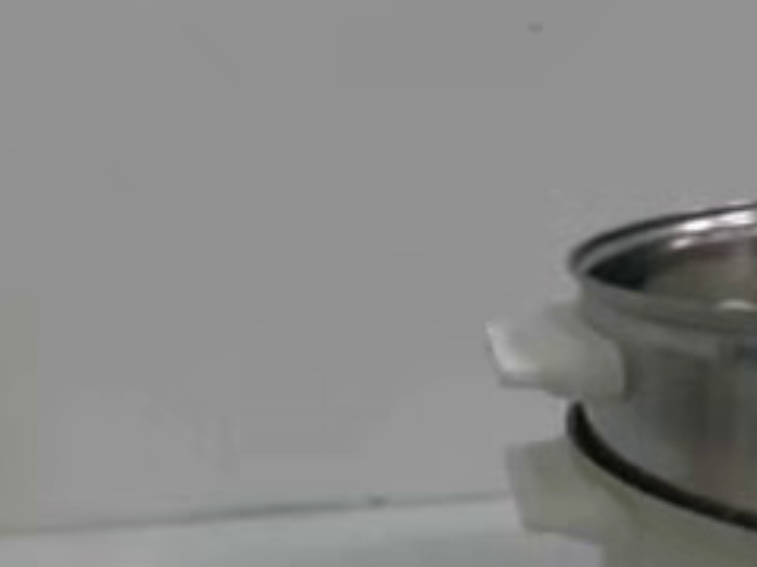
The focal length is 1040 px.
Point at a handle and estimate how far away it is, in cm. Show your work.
Pixel: (559, 360)
Edges: (498, 374), (615, 345)
Span in pixels = √((615 − 498)² + (374 − 345)²) = 121 px
Actual span ≈ 4.3 cm
Distance from the camera = focal length × actual span / span in pixels = 1040 × 4.3 / 121 = 37.0 cm
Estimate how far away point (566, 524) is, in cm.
40.9
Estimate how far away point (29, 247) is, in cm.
72.5
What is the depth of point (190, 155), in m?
0.702
